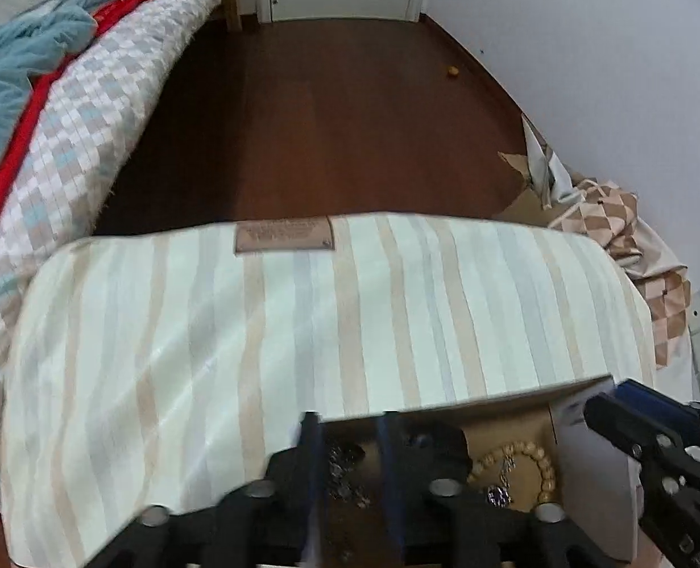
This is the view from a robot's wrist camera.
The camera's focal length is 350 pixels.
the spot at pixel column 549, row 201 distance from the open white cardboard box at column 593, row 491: 65.6 cm.
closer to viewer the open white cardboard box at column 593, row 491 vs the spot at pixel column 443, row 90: The open white cardboard box at column 593, row 491.
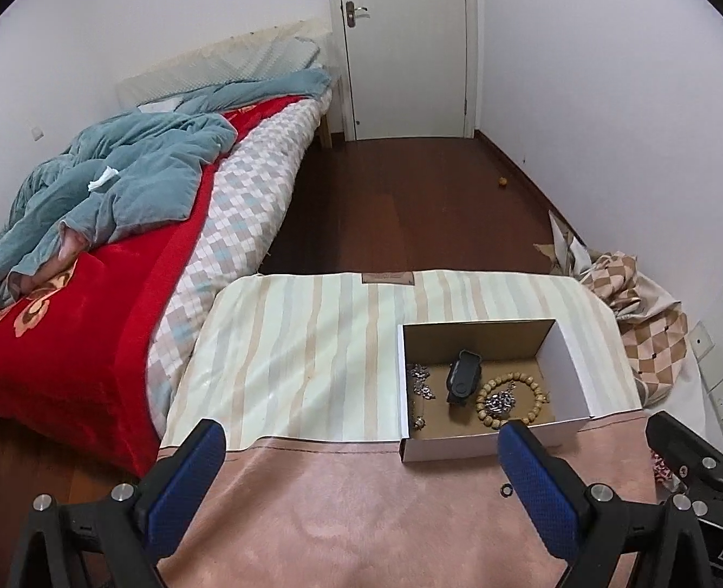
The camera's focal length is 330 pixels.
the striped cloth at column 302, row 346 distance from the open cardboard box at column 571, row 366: 30.2 cm.
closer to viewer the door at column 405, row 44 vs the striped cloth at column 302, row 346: The striped cloth.
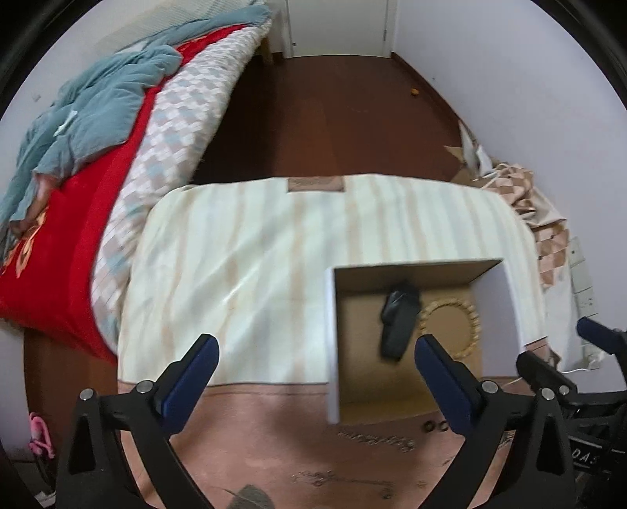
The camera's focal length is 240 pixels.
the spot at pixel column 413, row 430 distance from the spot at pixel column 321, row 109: 133.5 cm.
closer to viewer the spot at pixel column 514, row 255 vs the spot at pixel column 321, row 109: The spot at pixel column 514, row 255.
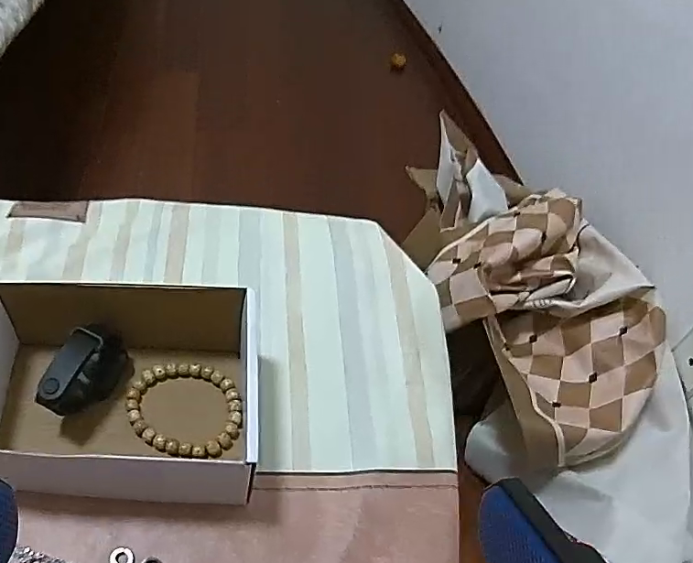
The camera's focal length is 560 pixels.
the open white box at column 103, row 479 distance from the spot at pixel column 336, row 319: 21.2 cm.
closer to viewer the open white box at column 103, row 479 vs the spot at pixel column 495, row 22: The open white box at column 103, row 479.
